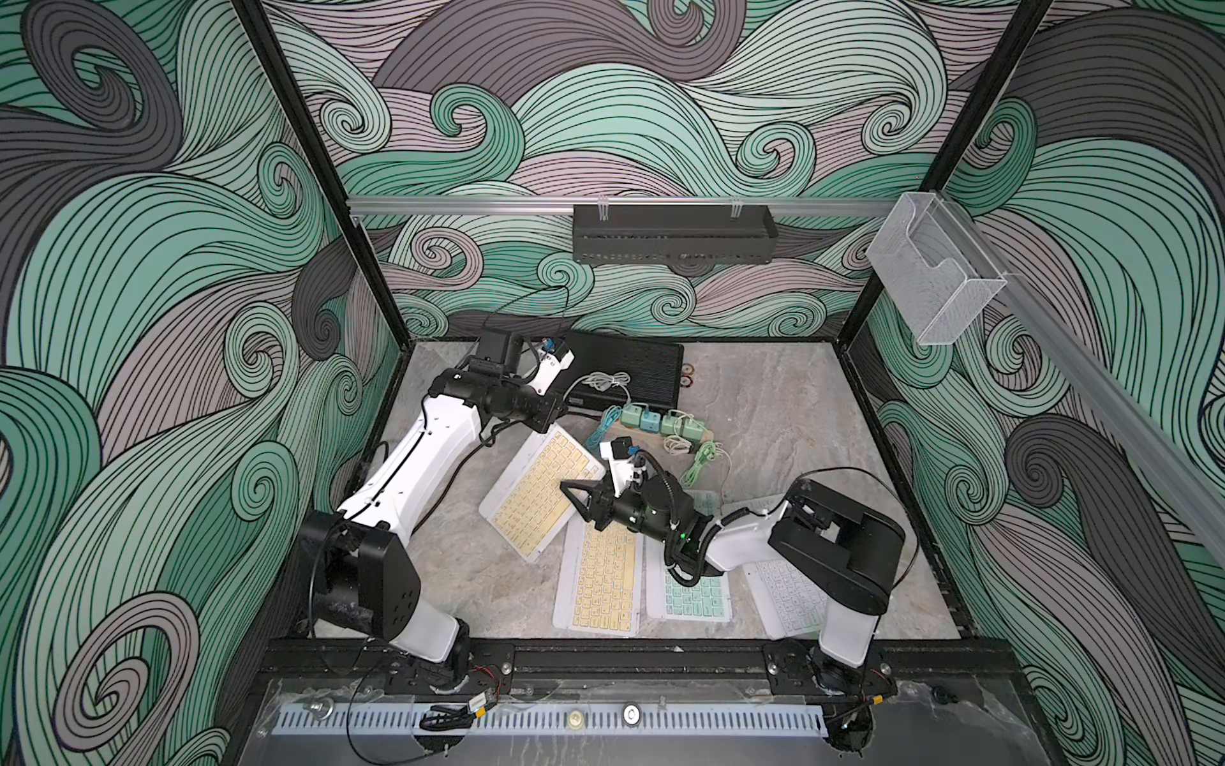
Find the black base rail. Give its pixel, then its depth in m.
(296, 661), 0.770 m
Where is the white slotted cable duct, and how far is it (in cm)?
(287, 718), 71.0 cm
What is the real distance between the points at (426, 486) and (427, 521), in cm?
47.3
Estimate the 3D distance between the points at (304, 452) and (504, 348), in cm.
51.5
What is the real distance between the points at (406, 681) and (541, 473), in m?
0.382
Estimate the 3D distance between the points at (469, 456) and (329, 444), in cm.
28.0
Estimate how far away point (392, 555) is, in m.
0.423
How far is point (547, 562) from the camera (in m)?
0.867
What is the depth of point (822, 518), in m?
0.540
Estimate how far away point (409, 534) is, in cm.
47.0
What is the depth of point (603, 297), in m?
1.181
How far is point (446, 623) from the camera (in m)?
0.640
